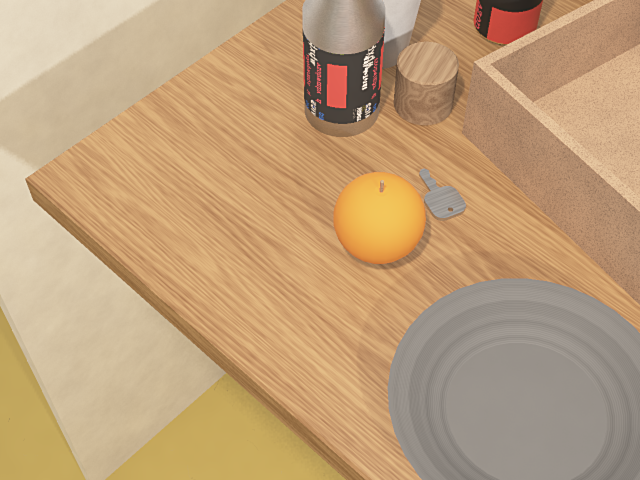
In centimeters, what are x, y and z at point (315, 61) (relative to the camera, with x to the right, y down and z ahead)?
(-0.3, -12.8, 70.9)

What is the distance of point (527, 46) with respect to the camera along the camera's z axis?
2.349ft

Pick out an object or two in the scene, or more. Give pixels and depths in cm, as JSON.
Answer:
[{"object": "key", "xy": [441, 199], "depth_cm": 72.2}, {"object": "cylinder", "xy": [425, 83], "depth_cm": 73.3}]

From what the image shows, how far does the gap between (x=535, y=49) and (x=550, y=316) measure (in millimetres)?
204

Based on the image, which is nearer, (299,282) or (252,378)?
(252,378)

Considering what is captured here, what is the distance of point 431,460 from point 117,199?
30.2cm

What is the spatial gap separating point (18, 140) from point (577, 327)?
22.20 inches

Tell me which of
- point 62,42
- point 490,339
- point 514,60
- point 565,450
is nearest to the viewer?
point 565,450

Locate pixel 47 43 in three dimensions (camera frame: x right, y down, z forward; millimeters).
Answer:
(-247, -178, 899)

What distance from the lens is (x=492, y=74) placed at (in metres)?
0.70

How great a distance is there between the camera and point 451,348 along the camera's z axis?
25.27 inches

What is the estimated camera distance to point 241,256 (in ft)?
2.29

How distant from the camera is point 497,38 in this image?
2.669 ft

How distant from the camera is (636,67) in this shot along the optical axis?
0.80 metres

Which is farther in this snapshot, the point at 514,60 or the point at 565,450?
the point at 514,60

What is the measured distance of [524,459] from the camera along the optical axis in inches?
23.71

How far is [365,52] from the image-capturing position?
69.7cm

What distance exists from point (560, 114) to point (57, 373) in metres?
0.74
